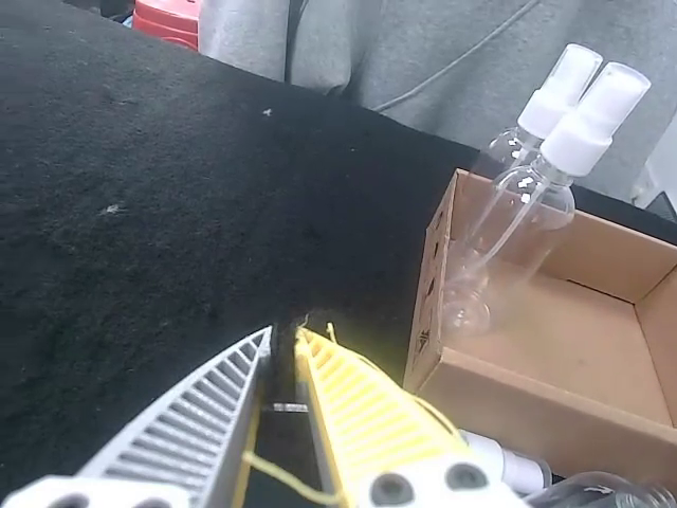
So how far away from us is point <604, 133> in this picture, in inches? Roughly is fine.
~9in
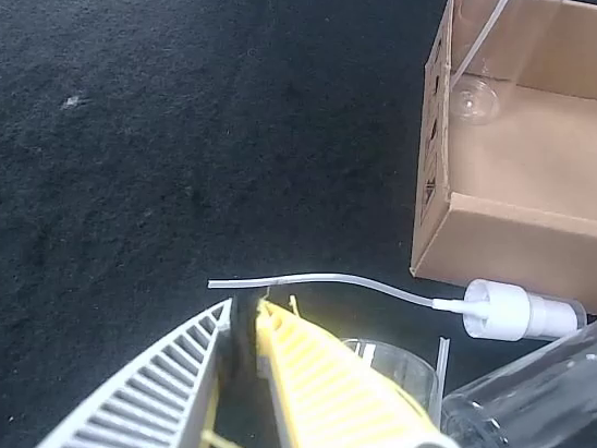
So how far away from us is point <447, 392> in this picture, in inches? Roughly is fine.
~8in
